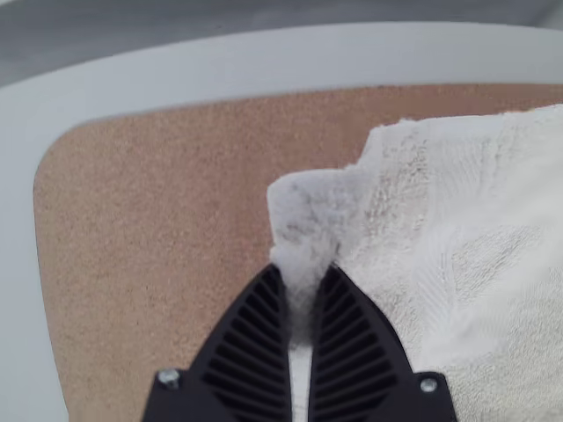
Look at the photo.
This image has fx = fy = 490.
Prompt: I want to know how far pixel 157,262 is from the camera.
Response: 25.3 centimeters

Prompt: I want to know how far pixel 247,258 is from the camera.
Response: 26.0 centimeters

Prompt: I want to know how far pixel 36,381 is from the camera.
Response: 23.4 centimeters

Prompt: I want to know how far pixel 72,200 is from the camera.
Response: 25.2 centimeters

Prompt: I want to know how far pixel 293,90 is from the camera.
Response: 27.9 centimeters

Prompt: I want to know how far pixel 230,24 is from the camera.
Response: 29.8 centimeters

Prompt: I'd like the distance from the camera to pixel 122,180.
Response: 25.7 centimeters

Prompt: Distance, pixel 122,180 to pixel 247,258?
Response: 8.4 centimeters

